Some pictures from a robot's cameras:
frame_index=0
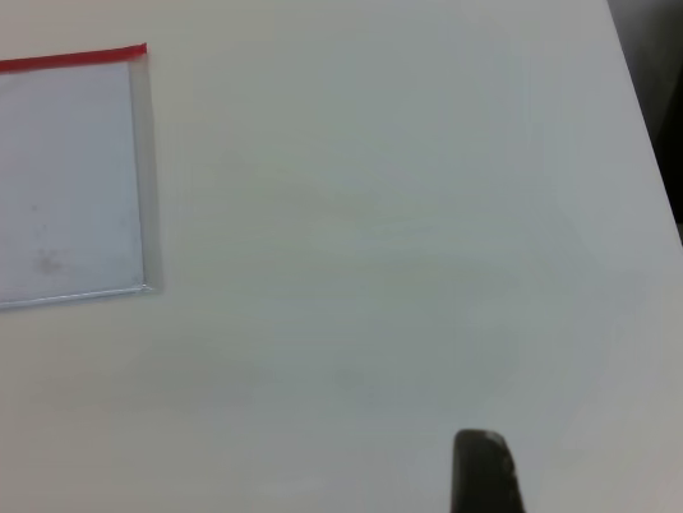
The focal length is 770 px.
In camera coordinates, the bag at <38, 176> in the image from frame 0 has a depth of fifty-eight centimetres.
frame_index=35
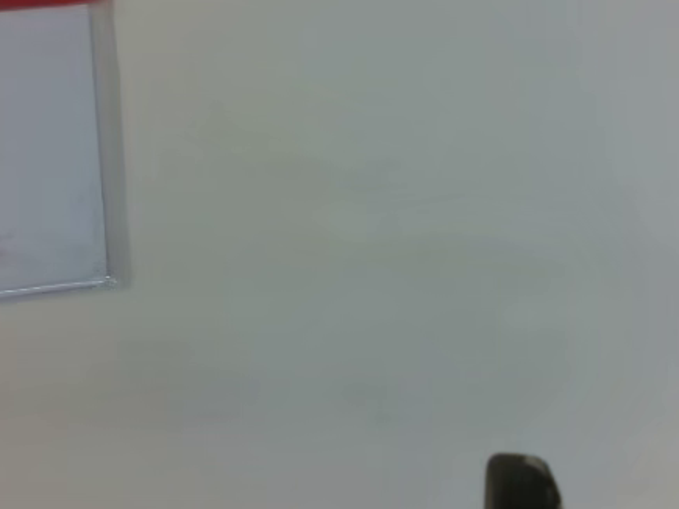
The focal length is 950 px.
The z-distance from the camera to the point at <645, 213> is fifty-seven centimetres.
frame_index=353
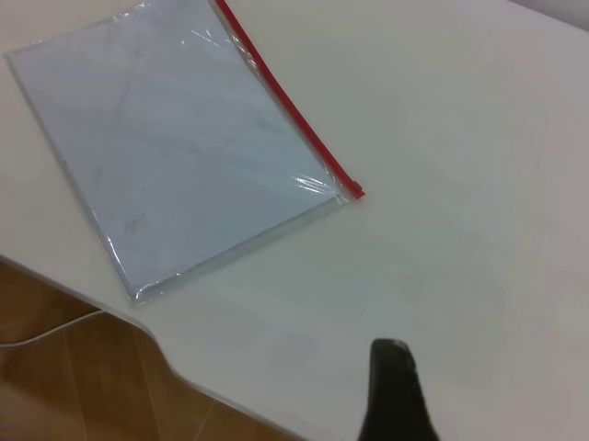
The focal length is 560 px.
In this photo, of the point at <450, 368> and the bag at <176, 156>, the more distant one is the bag at <176, 156>.
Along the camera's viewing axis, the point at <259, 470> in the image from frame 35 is forty-eight centimetres out.
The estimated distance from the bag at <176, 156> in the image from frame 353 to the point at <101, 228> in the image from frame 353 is ten centimetres.
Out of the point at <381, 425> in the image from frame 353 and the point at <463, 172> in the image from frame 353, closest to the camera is the point at <381, 425> in the image from frame 353.
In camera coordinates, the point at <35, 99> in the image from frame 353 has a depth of fifty-six centimetres.
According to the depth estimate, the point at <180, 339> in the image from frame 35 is fifty-one centimetres from the camera.
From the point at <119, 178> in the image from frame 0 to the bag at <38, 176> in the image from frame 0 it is six centimetres.
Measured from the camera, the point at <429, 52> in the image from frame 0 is sixty-seven centimetres away.
